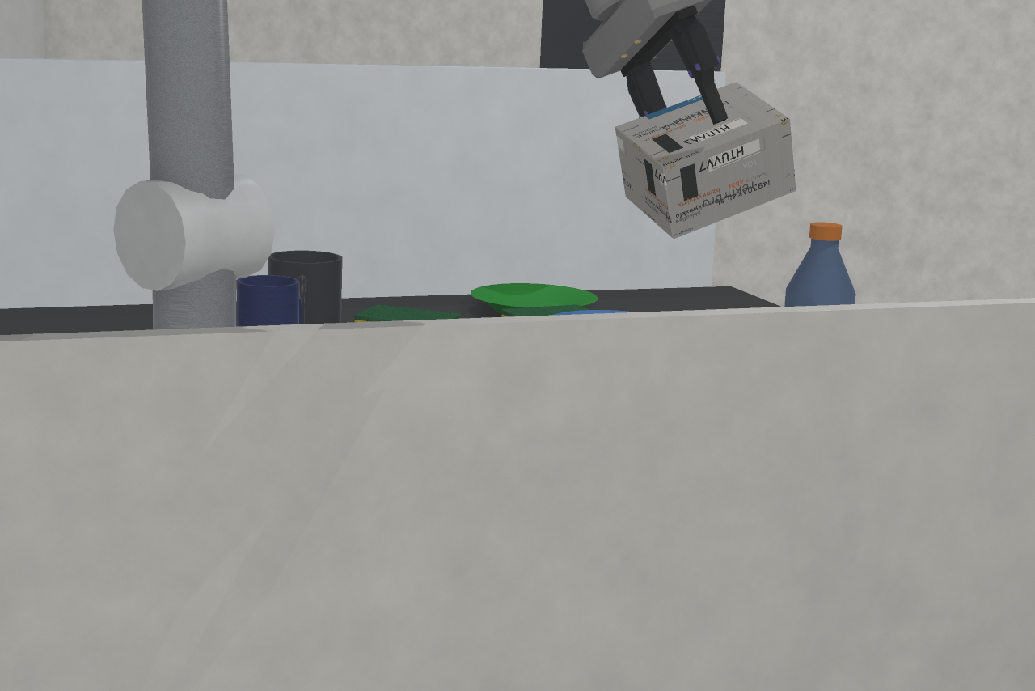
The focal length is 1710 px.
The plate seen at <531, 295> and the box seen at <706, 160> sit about 1.14 m from each other.
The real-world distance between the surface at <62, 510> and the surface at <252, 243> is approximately 0.39 m.
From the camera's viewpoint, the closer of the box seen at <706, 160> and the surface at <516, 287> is the box seen at <706, 160>.
